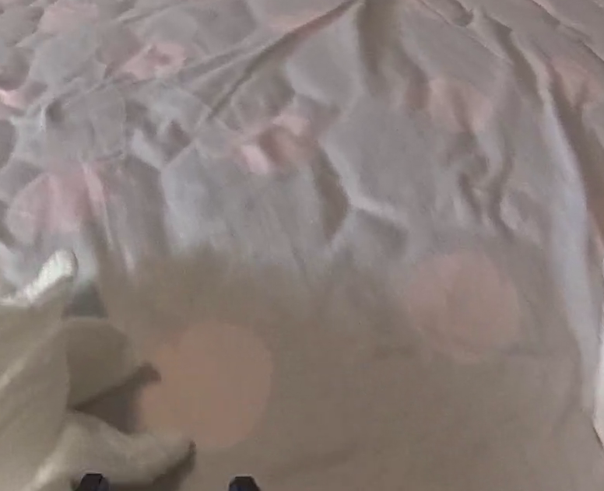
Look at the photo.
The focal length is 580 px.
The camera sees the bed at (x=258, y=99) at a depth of 18 inches.
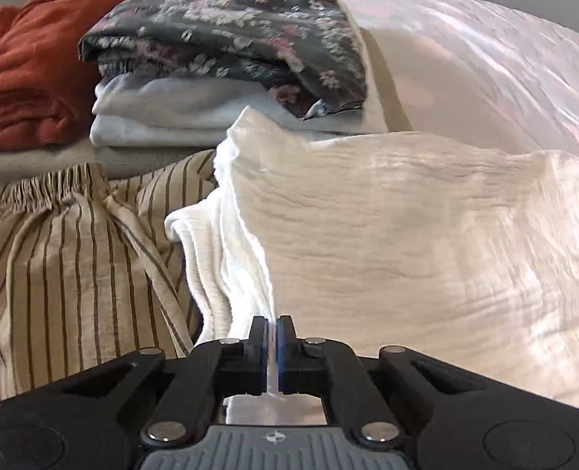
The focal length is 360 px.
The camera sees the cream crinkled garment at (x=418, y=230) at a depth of 9 inches.
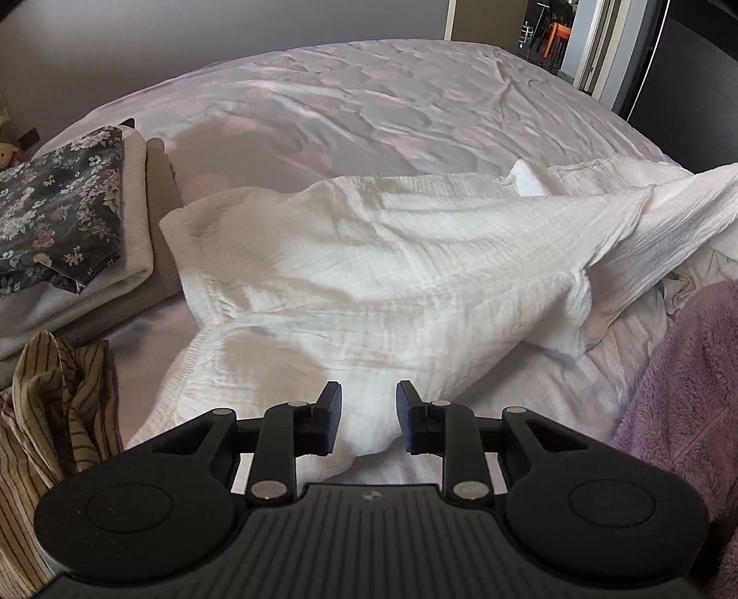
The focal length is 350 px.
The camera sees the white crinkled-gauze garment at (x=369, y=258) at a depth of 12 inches.
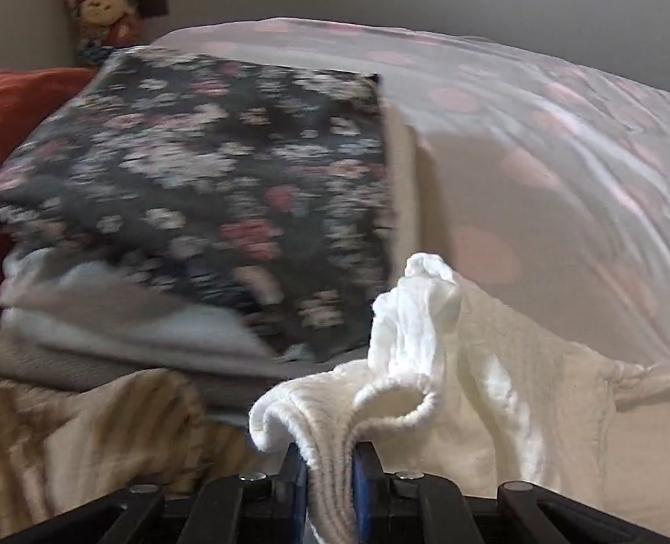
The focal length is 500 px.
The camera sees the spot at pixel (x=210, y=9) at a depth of 67 inches.
